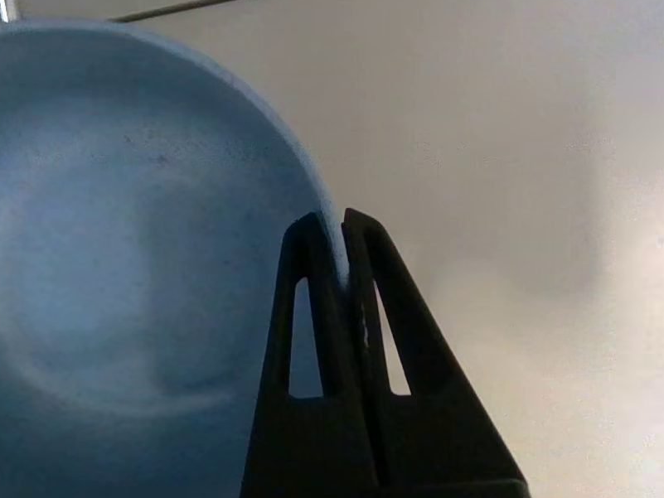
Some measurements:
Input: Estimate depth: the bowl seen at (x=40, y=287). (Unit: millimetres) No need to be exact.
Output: 181
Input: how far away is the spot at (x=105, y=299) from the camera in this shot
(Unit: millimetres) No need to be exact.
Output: 187
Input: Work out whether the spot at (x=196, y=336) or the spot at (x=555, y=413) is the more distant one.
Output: spot at (x=555, y=413)
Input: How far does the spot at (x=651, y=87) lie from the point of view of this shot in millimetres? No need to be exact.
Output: 192
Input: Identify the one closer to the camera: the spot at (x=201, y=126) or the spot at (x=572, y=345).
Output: spot at (x=201, y=126)
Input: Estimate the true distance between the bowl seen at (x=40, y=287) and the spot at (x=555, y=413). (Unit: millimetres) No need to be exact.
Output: 213
